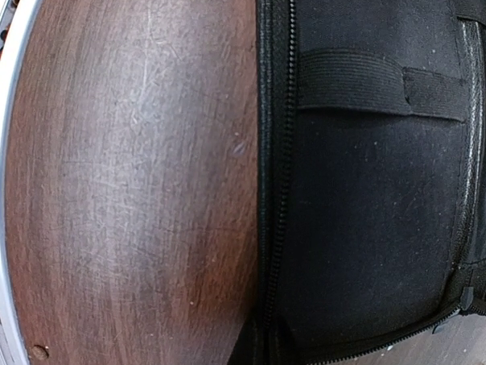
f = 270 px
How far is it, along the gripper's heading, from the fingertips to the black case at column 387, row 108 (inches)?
Approximately 1.2 in.
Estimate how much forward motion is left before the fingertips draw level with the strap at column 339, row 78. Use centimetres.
About 2.8 cm.
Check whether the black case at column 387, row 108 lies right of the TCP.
yep
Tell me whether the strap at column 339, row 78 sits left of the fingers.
nope
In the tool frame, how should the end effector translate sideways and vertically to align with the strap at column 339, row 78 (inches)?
0.9 in to the right and 3.3 in up.
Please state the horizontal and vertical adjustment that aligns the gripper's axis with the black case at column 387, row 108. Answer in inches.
1.7 in to the right and 3.0 in up.
